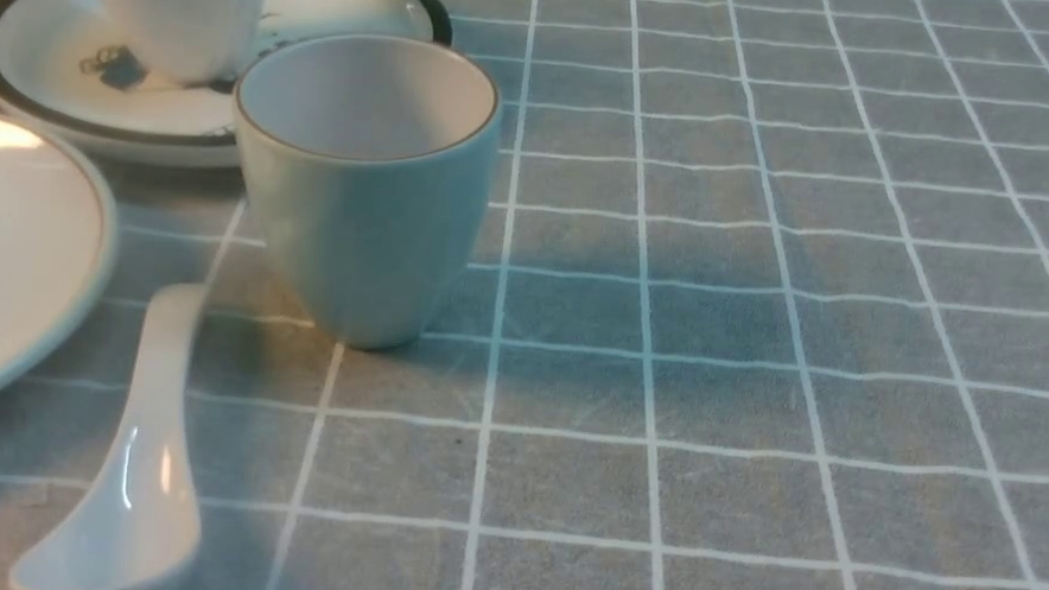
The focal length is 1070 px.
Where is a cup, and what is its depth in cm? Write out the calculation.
Pixel: (364, 107)
Endpoints: (367, 35), (367, 348)
Span in pixels = 348 - 35 = 313 px
Physical span: about 9.5 cm
Distance from the camera = focal length * physical span / span in pixels = 1070 * 9.5 / 313 = 32.5 cm
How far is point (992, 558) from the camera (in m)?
0.29
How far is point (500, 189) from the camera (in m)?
0.41
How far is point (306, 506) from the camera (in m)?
0.29
